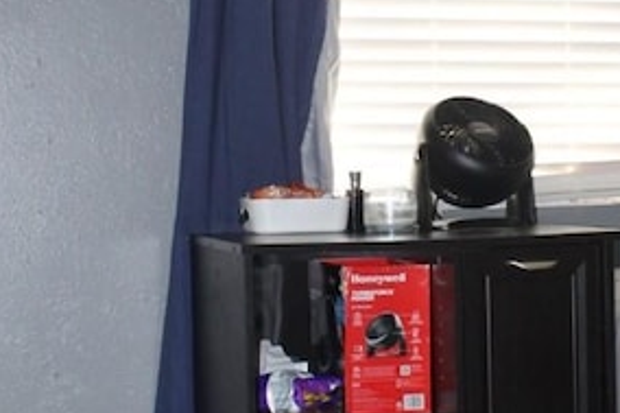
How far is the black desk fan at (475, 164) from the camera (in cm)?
348.6
